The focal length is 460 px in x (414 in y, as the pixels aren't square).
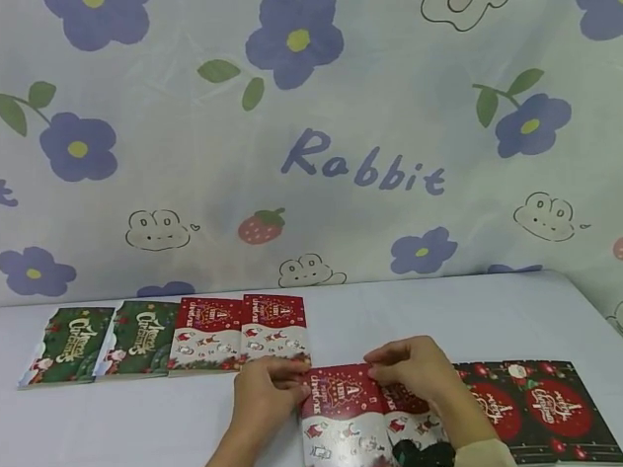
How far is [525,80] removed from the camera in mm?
609

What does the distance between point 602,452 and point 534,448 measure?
0.078m

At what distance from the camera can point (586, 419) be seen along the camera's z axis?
595mm

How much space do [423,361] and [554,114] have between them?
0.420m

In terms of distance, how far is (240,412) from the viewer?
0.523 m

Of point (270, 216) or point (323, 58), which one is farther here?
point (270, 216)

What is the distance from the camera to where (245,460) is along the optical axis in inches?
19.07

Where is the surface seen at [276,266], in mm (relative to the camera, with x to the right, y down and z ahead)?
(-58, 60, 772)

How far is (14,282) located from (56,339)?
14.0 cm

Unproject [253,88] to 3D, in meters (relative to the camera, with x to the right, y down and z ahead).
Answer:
(-0.071, -0.197, 0.548)

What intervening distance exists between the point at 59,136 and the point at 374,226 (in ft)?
1.526

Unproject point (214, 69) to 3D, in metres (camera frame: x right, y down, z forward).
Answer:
(-0.115, -0.216, 0.531)

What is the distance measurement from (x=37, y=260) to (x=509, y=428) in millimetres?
713

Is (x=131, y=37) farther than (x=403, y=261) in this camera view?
No

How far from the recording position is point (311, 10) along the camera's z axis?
49.7 cm

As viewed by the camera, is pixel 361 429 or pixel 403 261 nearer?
pixel 361 429

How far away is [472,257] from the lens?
0.825 m

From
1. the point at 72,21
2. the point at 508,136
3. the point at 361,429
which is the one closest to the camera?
the point at 72,21

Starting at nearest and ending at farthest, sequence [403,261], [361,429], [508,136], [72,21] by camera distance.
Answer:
[72,21] → [361,429] → [508,136] → [403,261]

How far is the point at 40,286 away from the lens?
0.749 m

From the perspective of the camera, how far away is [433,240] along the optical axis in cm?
77.1

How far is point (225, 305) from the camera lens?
0.757 meters

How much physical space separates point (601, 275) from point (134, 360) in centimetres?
73.6
